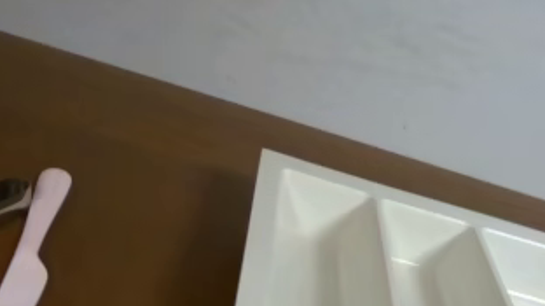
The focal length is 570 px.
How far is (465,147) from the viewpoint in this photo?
2.105 feet

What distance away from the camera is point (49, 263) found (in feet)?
1.10

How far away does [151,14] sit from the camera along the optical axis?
606mm

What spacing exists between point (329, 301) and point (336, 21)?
1.046 ft

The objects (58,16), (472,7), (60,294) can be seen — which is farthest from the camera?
(58,16)

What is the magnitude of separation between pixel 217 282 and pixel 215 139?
205mm

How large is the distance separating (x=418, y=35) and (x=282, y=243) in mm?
300

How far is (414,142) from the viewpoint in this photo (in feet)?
2.11

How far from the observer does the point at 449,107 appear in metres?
0.62

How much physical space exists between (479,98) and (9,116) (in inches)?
18.27

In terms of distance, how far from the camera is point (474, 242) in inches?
16.87

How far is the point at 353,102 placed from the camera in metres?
0.63

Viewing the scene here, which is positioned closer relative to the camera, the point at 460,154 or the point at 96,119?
the point at 96,119

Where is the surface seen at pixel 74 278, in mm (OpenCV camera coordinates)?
(-118, 75, 333)

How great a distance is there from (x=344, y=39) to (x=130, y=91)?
22.7cm

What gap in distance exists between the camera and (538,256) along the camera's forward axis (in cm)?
44.2

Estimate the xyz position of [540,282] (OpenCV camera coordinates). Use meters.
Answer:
(0.216, 0.104, 0.450)

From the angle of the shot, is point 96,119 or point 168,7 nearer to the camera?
point 96,119

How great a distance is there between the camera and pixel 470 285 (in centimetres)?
40.2

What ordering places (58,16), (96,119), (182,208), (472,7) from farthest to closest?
(58,16) > (472,7) > (96,119) > (182,208)

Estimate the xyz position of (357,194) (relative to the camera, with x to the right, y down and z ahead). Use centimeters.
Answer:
(6.5, 3.3, 43.4)

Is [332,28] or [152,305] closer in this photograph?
[152,305]

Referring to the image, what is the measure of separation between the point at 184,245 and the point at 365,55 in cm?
31.6
